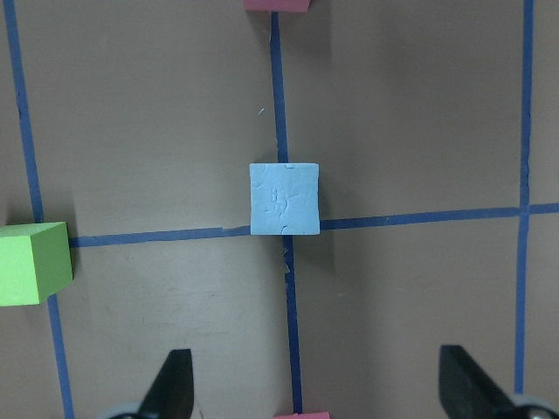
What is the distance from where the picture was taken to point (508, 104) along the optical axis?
39.1 centimetres

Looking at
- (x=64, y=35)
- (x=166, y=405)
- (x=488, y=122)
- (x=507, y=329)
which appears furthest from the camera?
(x=507, y=329)

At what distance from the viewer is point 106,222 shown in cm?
39.6

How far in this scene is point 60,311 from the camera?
0.41 m

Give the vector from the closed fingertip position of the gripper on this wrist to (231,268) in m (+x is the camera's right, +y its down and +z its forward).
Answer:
(-0.063, 0.000, 0.246)

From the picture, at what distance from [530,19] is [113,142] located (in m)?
0.41

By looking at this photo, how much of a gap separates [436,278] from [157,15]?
371 millimetres

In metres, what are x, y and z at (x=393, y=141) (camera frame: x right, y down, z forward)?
(0.108, -0.067, 0.393)

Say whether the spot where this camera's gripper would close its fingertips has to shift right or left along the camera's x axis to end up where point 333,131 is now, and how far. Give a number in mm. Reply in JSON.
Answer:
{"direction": "right", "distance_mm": 37}

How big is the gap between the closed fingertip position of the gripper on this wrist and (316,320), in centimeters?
26.4

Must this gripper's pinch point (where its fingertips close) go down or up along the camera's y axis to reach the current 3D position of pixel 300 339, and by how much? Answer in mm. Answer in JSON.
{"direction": "down", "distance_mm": 75}

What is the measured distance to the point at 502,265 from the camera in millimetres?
415

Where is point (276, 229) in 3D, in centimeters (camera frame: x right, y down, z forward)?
(-0.5, 1.5, 34.1)

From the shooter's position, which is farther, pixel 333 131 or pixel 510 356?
pixel 510 356

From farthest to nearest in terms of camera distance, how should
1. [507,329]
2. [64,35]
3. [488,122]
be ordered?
[507,329]
[488,122]
[64,35]

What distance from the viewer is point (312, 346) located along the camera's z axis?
16.58 inches

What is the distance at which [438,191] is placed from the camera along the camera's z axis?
0.40 metres

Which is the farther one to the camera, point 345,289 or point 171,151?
point 345,289

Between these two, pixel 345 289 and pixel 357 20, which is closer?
pixel 357 20

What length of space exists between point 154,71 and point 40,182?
153 millimetres

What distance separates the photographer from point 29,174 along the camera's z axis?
38.6 cm

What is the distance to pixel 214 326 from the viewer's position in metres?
0.41

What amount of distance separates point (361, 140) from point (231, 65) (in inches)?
5.60

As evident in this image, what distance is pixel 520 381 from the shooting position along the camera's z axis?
1.426 feet

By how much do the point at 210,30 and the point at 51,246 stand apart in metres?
0.24

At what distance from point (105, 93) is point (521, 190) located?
1.361ft

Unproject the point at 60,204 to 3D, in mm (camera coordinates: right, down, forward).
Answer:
(-214, -6, 392)
